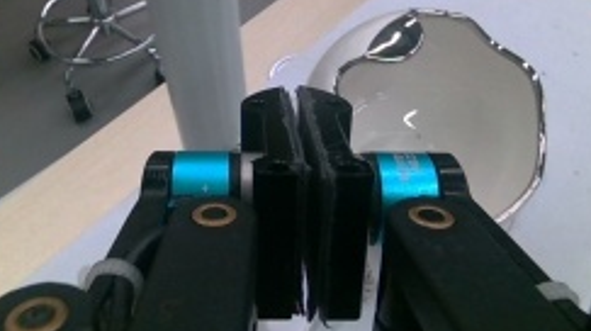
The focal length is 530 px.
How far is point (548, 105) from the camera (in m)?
0.388
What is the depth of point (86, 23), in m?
1.337
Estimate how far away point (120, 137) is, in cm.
40.8
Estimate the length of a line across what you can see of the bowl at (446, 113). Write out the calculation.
Actual size ≈ 12.8 cm
Edge pixels: (332, 44), (546, 149)
Apparent size = √((546 - 332)² + (149 - 44)²) = 238 px
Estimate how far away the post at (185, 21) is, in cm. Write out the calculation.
Actual size ≈ 1.9 cm
Edge pixels: (154, 24), (239, 16)
Apparent size = √((239 - 154)² + (24 - 16)²) = 85 px
Distance from the camera = focal length · actual size / apparent size = 530 · 1.9 / 85 = 11.8 cm
